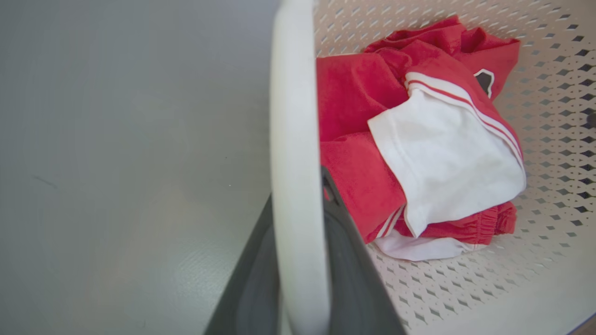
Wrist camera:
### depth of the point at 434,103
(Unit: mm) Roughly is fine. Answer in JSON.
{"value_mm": 137}

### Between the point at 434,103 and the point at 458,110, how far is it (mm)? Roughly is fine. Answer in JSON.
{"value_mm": 17}

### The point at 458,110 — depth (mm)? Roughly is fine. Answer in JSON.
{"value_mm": 138}

